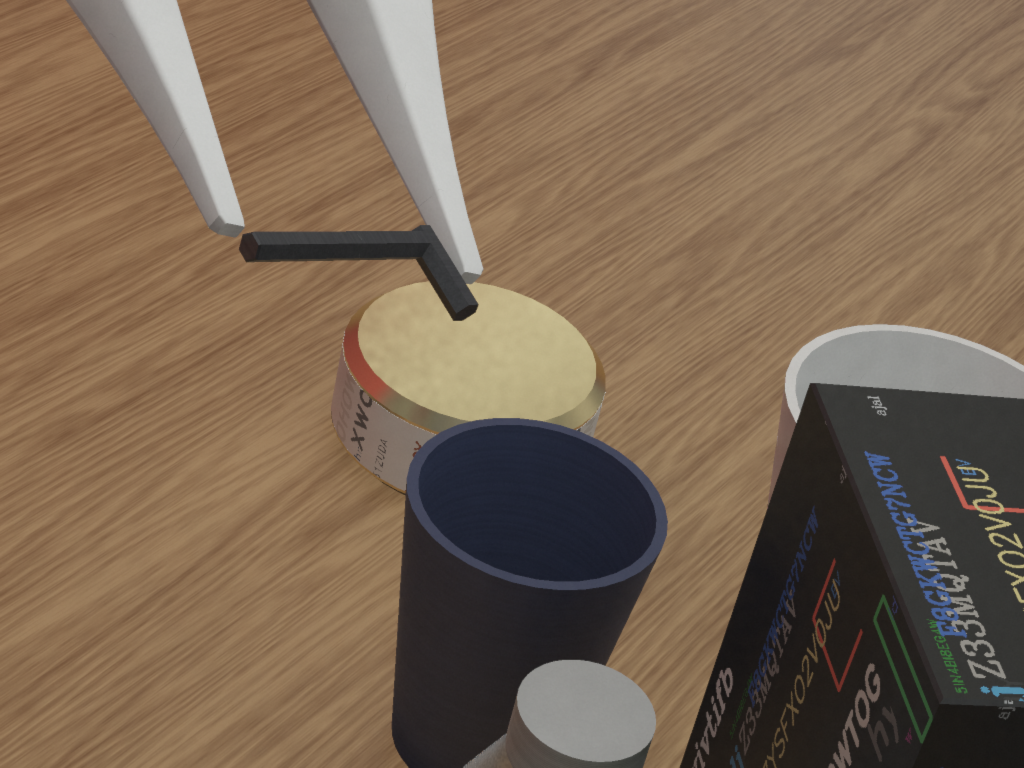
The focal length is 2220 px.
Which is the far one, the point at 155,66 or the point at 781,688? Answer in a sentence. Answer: The point at 781,688 is farther.
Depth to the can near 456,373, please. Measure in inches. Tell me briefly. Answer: Estimated at 27.2 inches.
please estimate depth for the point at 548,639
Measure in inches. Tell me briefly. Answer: Looks like 21.7 inches.
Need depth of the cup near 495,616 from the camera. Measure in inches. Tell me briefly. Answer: Approximately 21.5 inches.
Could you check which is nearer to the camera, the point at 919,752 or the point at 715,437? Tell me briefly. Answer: The point at 919,752, it seems.
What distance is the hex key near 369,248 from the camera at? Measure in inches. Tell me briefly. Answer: Around 16.9 inches.
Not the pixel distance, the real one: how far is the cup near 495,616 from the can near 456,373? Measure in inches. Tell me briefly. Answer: Close to 6.2 inches.
